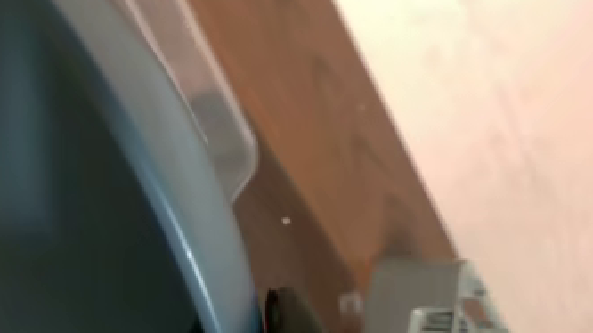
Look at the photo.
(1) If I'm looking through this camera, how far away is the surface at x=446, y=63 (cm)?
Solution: Close to 67.5 cm.
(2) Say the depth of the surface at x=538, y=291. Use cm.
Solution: About 88.8 cm from the camera.
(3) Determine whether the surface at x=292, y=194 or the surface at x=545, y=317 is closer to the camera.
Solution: Looks like the surface at x=292, y=194.
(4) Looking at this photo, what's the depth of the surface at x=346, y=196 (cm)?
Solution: Depth: 63.3 cm.
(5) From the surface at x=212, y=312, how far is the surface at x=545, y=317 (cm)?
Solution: My estimate is 95.7 cm.
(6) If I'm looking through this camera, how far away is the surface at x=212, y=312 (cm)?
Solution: Approximately 7.1 cm.
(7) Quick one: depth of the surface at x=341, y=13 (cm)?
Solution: The surface at x=341, y=13 sits about 67.4 cm away.
